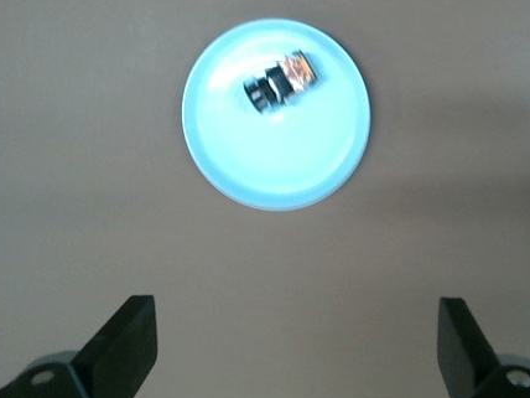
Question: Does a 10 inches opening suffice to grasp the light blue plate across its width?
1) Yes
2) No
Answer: 1) Yes

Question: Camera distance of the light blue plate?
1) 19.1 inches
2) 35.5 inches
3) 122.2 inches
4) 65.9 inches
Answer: 1) 19.1 inches

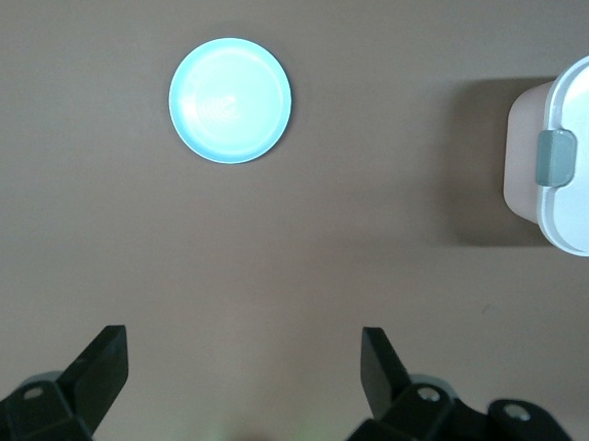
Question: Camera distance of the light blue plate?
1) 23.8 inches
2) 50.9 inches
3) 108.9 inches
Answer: 1) 23.8 inches

